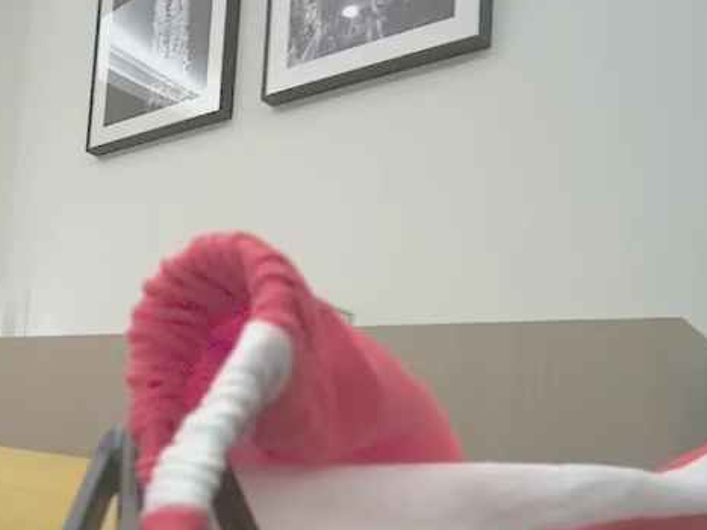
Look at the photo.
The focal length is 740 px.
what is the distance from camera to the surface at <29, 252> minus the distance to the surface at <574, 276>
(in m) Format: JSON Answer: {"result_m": 0.64}
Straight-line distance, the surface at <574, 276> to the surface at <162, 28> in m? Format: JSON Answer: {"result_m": 0.99}
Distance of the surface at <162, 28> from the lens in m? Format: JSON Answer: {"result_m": 1.60}
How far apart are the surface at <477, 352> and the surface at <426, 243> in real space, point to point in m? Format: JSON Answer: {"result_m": 0.37}
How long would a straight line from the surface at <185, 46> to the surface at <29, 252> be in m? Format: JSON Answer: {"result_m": 0.64}
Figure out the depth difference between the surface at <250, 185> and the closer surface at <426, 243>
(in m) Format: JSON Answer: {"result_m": 0.20}
